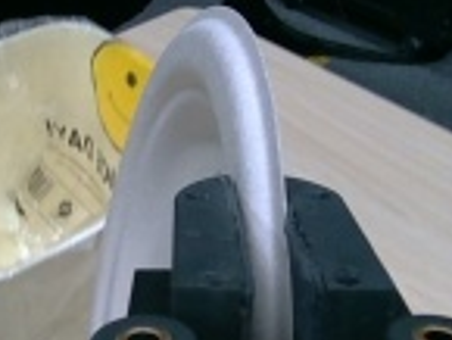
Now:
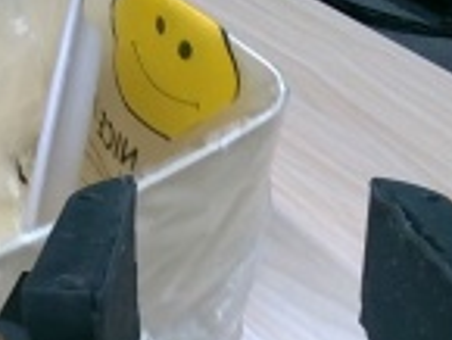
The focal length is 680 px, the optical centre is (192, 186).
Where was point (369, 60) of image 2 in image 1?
[319, 95]
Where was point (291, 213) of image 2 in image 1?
hidden
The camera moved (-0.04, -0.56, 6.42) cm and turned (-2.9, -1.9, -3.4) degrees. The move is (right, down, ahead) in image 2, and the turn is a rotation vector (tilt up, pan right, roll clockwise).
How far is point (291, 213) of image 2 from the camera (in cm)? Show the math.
Match in image 1: hidden, so can't triangulate
Depth by eye ≈ 40.7 cm
